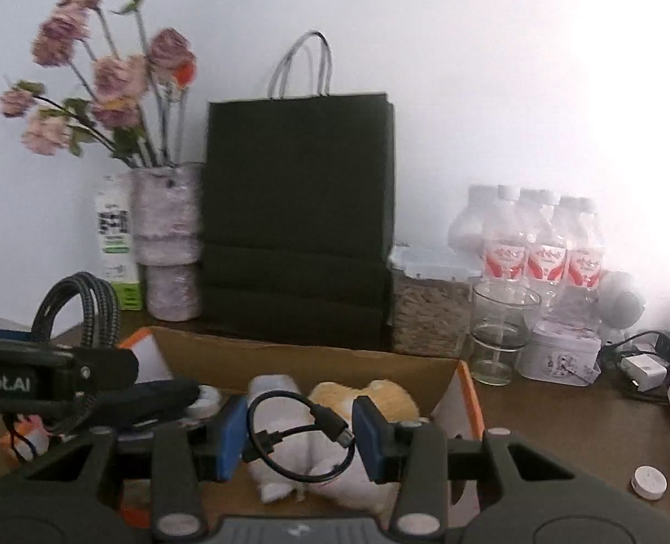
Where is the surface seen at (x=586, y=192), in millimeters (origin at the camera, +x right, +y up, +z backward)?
(374, 125, -513)

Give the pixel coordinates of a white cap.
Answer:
[648,481]

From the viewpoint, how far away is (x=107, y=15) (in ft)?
1.94

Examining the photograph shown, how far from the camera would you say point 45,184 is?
29.18 inches

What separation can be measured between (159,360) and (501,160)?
20.39 inches

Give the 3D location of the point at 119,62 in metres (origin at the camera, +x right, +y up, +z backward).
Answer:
(-0.258, 0.268, -0.406)

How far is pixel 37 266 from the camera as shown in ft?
2.65

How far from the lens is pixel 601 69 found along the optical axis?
1.494 ft

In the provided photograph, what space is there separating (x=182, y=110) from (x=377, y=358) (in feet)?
1.70

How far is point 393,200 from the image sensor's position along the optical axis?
1.786ft

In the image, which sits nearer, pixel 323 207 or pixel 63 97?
pixel 323 207

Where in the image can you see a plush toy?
(382, 395)

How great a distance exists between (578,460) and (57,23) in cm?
76.0

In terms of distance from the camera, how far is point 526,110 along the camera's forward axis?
50.7 cm

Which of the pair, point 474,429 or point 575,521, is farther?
point 474,429

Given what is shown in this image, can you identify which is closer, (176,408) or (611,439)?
(176,408)

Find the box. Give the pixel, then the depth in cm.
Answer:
[300,357], 38.6 cm

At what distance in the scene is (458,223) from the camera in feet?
1.89

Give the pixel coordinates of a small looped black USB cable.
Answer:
[327,420]

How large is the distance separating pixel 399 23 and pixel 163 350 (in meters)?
0.54

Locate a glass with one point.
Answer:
(503, 330)

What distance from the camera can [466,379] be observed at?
327 millimetres
